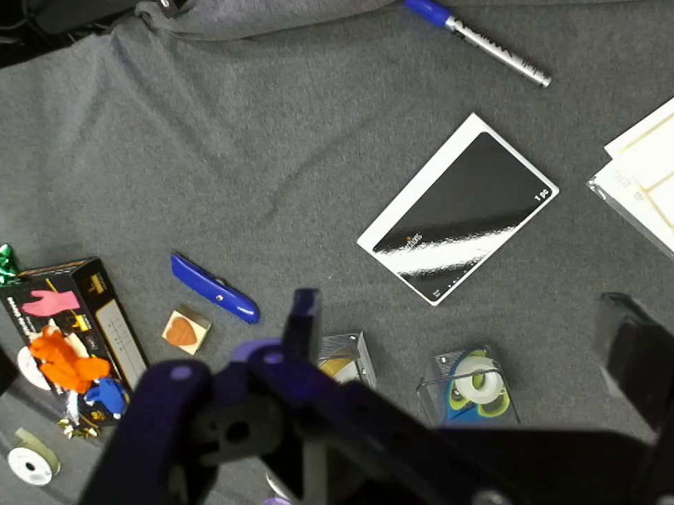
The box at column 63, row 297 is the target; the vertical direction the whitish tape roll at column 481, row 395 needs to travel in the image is up.
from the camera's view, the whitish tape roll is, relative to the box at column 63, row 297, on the right.
